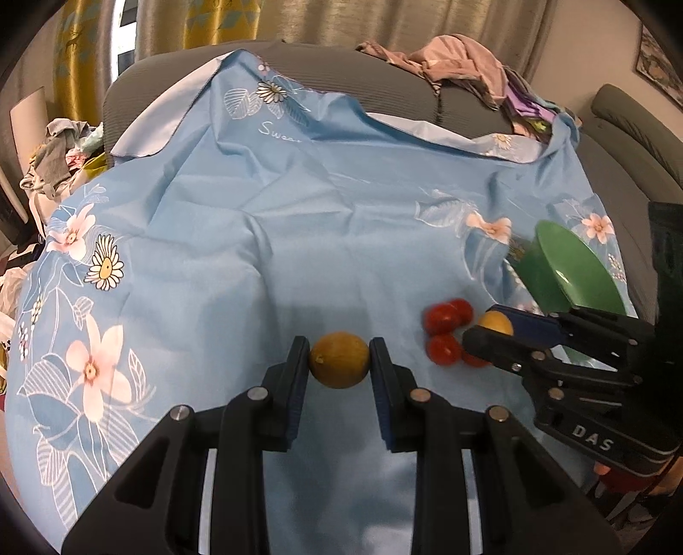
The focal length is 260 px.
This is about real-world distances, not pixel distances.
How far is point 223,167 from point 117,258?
0.207 meters

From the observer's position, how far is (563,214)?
532 mm

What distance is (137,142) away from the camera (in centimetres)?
33.0

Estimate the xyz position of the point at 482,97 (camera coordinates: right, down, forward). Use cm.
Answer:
(37.6, -48.8, 50.3)

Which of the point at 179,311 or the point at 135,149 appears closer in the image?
the point at 179,311

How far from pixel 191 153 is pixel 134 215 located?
0.539 feet

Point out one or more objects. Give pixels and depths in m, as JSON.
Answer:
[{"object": "cloth", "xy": [299, 222], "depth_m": 0.261}]

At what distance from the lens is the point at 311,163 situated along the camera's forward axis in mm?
349

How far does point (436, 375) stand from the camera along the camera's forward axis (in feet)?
0.659

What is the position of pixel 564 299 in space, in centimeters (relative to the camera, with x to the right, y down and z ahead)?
(22.6, 2.1, 19.5)

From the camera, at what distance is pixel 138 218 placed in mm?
230

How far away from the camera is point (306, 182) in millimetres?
295

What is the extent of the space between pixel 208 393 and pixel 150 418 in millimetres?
53

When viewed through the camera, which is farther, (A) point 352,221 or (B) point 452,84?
(B) point 452,84

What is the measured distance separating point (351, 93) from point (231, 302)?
0.478 meters

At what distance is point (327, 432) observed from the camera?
15.8 centimetres

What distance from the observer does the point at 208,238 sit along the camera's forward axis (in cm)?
21.6

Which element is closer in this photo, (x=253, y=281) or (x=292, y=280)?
(x=253, y=281)
